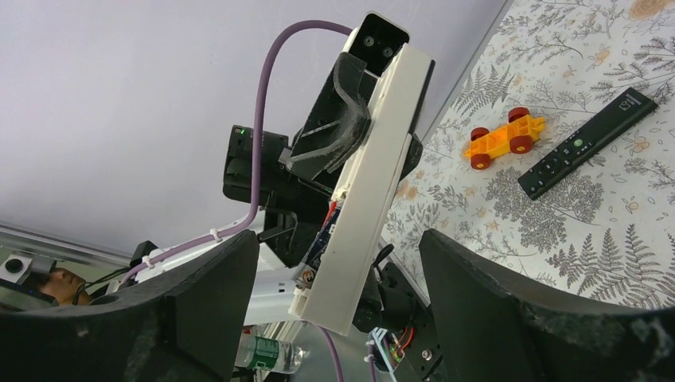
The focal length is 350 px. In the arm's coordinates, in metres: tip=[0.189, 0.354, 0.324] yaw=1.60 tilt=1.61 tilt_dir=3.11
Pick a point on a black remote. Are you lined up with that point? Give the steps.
Black remote: pixel (631, 105)
Where the gripper would land if it went straight down: (338, 237)
Offset right in the picture ≈ 0.105 m
Offset up in the picture ≈ 0.225 m
Picture right, in the arm's axes = (cos(yaw), sin(yaw)) = (cos(1.60), sin(1.60)) = (-0.029, 1.000)
Picture up, in the arm's axes = (-sin(yaw), cos(yaw)) = (-1.000, -0.029)
Move = offset right × picture right + offset up × picture up = 0.105 × (-0.029, 1.000) + 0.225 × (-1.000, -0.029) = (-0.228, 0.098) m
New position = tip + move = (0.189, 0.354) + (-0.228, 0.098) = (-0.039, 0.452) m
Distance to move = √((-0.228)² + 0.098²) = 0.248 m
Lined up (within 0.02 m)? 0.248 ≥ 0.02, so no
